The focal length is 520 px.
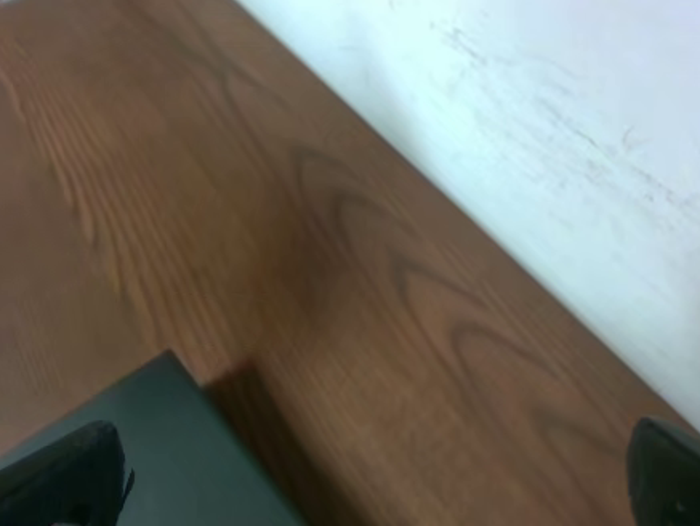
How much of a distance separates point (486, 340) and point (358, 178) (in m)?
0.242

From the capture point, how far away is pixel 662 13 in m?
0.364

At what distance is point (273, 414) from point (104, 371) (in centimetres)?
15.7

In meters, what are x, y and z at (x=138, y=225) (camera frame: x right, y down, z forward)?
(-0.225, -0.040, 0.563)

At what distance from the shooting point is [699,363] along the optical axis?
448mm

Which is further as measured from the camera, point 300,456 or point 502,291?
point 502,291

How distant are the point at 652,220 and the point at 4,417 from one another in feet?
1.880

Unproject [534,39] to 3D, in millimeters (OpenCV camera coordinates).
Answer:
(164, -198, 455)

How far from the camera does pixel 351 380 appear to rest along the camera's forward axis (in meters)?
0.466

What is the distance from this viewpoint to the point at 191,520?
32.0 cm

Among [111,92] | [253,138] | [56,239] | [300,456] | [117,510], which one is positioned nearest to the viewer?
[117,510]

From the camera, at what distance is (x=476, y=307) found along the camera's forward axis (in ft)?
1.691

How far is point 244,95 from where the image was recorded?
0.693 meters

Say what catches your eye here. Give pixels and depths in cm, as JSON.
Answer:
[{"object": "white wall", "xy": [628, 129], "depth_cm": 41.9}, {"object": "container", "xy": [164, 464], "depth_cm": 33.9}]

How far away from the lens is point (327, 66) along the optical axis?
0.718m

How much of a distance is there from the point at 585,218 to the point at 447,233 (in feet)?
0.468

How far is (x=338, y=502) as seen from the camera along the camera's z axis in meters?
0.407
